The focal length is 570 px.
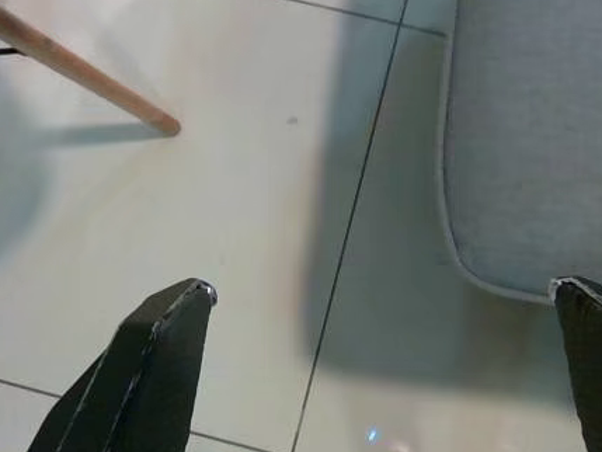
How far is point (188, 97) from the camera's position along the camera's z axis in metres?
0.819

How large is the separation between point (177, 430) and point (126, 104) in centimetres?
68.8

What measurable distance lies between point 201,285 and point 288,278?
0.635 m

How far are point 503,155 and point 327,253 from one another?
0.407m

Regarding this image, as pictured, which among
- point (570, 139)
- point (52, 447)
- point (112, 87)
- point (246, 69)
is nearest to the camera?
point (52, 447)

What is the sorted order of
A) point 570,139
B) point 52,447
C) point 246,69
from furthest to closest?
point 246,69 → point 570,139 → point 52,447

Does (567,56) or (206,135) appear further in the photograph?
(206,135)

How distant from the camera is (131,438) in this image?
7.5cm

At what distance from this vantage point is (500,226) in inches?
14.27

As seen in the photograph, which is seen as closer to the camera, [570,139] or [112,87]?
[570,139]

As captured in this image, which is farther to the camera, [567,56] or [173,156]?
[173,156]

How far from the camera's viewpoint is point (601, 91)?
1.143 feet

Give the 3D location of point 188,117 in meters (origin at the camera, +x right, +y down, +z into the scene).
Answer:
(-0.154, -0.150, 0.813)

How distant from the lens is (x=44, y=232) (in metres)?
0.797

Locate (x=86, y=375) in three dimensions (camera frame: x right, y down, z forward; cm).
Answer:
(-3.0, 2.1, 8.1)

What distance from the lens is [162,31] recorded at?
847 mm

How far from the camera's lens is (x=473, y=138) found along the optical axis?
15.09 inches

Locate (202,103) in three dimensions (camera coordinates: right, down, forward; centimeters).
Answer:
(-13.5, -17.0, 81.6)

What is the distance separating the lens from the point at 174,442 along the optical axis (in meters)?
0.091

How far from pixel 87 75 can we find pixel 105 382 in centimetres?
65.3

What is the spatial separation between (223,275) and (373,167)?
24.6cm

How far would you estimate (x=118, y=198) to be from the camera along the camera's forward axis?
2.611 ft

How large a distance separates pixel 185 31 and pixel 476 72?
561mm
